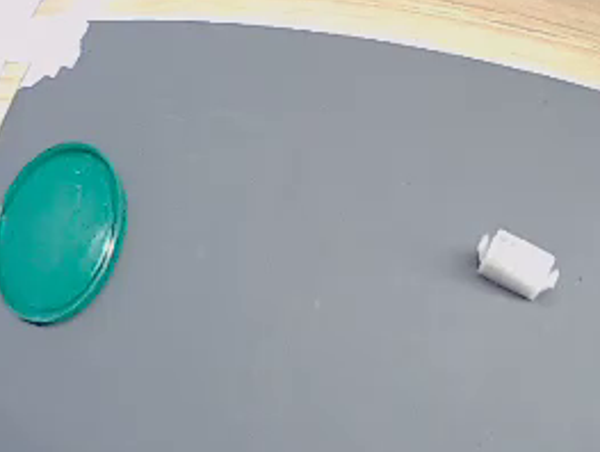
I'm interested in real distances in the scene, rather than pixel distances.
Please give distance of the point at (112, 122) from the point at (138, 188). Round it.
The direct distance between the point at (112, 122) and the point at (138, 188) works out to 4 centimeters.

What's the camera depth reading for the point at (138, 188)? Round it.
The range from the camera to the point at (138, 188) is 28 centimeters.

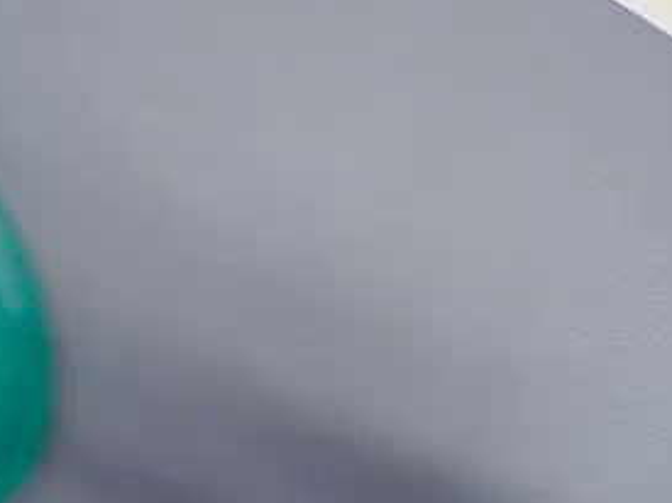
Please give distance of the point at (282, 440) from the point at (106, 106). Round it.
The direct distance between the point at (282, 440) and the point at (106, 106) works out to 7 centimeters.

What's the camera depth reading for the point at (482, 272)? Round it.
The range from the camera to the point at (482, 272) is 11 centimeters.

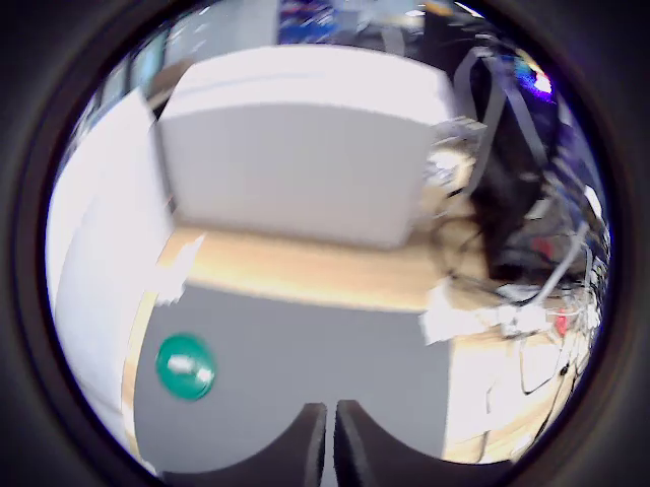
Please give distance of the point at (509, 266) from the point at (408, 274). Round it.
The direct distance between the point at (509, 266) and the point at (408, 274) works out to 17 centimeters.

What's the camera depth reading for the point at (451, 161)? Round it.
The range from the camera to the point at (451, 161) is 56 centimeters.

